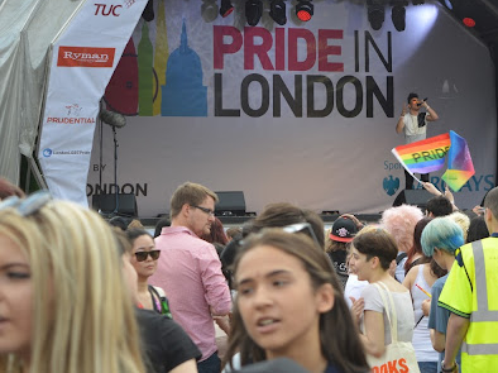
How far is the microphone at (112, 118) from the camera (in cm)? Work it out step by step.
Opposite edges: (99, 112), (125, 125)
True span across the view ≈ 41.2 cm
Span in the image = sqrt((125 - 99)^2 + (125 - 112)^2) = 29 px
Focal length ≈ 1120 px
Distance from the camera = focal length * true span / span in the image = 1120 * 41.2 / 29 = 1591.2 cm
